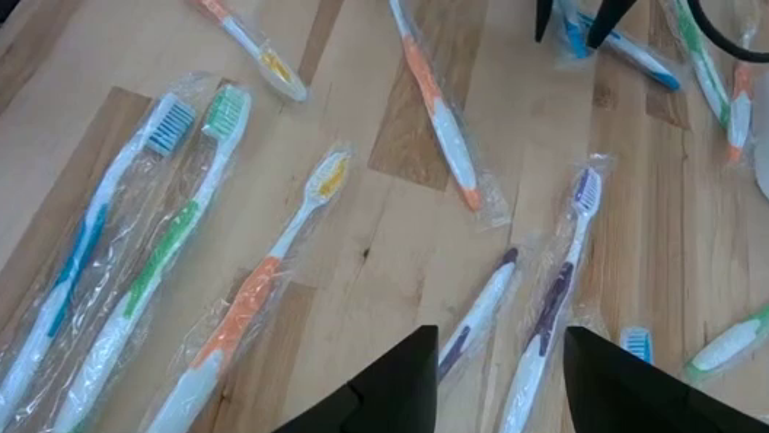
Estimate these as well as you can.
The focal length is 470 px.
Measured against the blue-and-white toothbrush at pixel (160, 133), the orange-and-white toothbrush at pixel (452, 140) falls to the right in the image.
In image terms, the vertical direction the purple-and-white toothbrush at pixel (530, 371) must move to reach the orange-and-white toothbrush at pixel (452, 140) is up.
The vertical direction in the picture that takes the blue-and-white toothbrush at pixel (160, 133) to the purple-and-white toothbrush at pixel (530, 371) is down.
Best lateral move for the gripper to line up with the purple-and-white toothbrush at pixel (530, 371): right.
